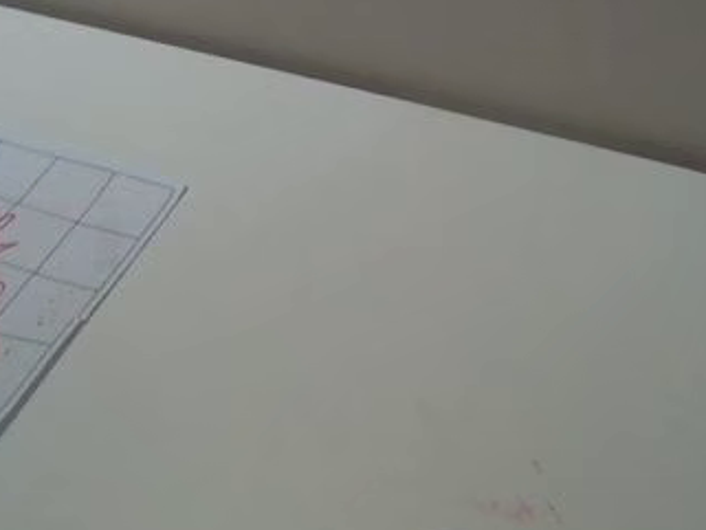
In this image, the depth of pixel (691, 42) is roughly 34.5 centimeters.
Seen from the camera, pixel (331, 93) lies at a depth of 38.5 centimeters.
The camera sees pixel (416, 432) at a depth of 27.1 centimeters.
